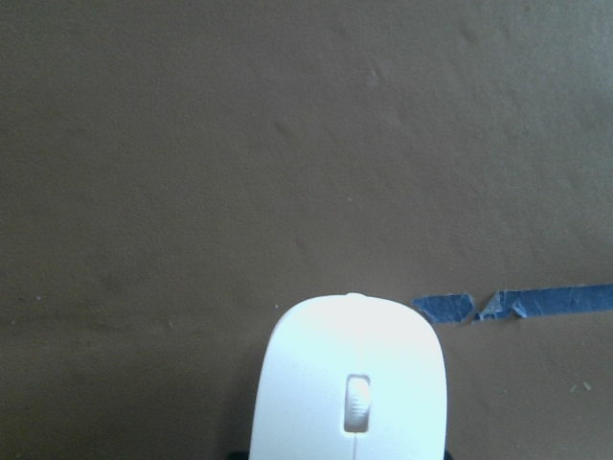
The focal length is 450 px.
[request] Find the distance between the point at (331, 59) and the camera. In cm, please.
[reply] 14.1 centimetres.
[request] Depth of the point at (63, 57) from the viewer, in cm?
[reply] 13.3 centimetres.
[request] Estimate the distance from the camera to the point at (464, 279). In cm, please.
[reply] 15.5 centimetres.
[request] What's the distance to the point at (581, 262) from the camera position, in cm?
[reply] 15.9 centimetres.
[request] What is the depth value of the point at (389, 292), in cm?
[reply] 15.3 centimetres.
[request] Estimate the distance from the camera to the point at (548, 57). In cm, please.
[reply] 14.9 centimetres.
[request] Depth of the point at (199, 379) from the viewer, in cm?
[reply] 14.9 centimetres.
